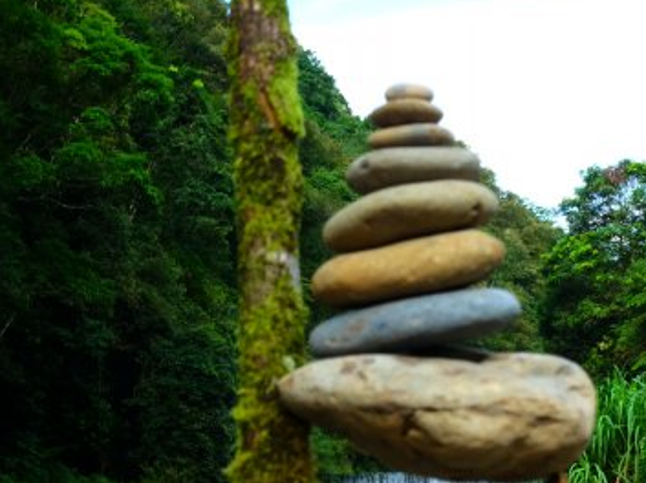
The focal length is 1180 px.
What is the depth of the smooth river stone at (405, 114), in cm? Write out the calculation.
Endpoints: (368, 122), (443, 115)
Physical span ≈ 15.5 cm
Apparent span = √((443 − 368)² + (122 − 115)²) = 75 px
Depth = focal length × physical span ÷ apparent span = 1180 × 15.5 ÷ 75 = 243.9 cm
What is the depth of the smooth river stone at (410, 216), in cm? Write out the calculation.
Endpoints: (322, 233), (496, 197)
Physical span ≈ 34.8 cm
Apparent span = √((496 − 322)² + (233 − 197)²) = 178 px
Depth = focal length × physical span ÷ apparent span = 1180 × 34.8 ÷ 178 = 230.7 cm
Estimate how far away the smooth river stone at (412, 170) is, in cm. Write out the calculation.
Endpoints: (345, 174), (478, 158)
Physical span ≈ 26.7 cm
Apparent span = √((478 − 345)² + (174 − 158)²) = 134 px
Depth = focal length × physical span ÷ apparent span = 1180 × 26.7 ÷ 134 = 235.1 cm
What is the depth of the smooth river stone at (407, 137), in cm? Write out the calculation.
Endpoints: (367, 139), (453, 135)
Physical span ≈ 17.5 cm
Apparent span = √((453 − 367)² + (139 − 135)²) = 86 px
Depth = focal length × physical span ÷ apparent span = 1180 × 17.5 ÷ 86 = 240.1 cm
